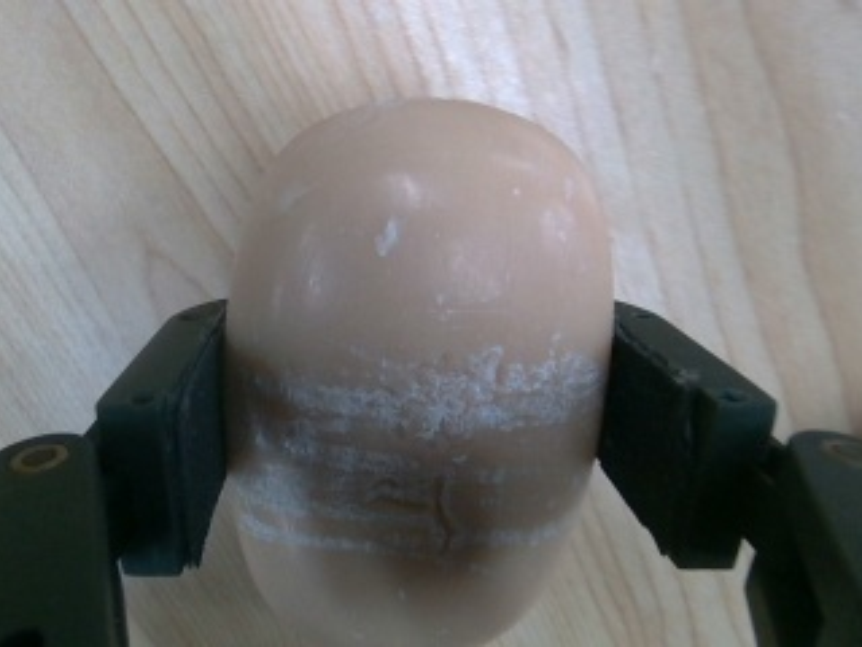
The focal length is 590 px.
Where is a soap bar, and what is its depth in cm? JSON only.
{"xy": [418, 311], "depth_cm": 6.8}
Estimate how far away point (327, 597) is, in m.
0.081
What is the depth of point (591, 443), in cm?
8.3
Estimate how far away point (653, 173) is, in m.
0.104
